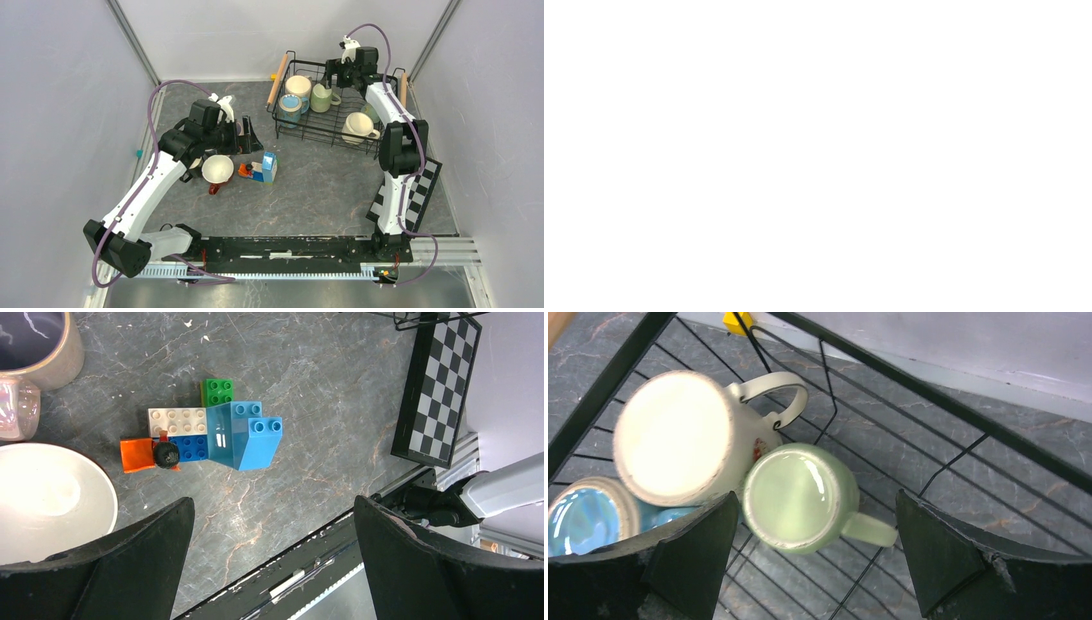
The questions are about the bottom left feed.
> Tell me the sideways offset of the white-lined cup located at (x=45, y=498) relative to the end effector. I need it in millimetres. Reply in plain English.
The horizontal offset in the image from the tool tip to the white-lined cup located at (x=45, y=498) is 234 millimetres to the left.
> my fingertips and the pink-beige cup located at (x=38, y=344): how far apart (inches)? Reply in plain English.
The gap between the jaw tips and the pink-beige cup located at (x=38, y=344) is about 11.5 inches.
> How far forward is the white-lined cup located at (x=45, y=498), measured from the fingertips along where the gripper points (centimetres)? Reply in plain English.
Only counting the approach direction, the white-lined cup located at (x=45, y=498) is forward of the fingertip plane by 7.5 centimetres.
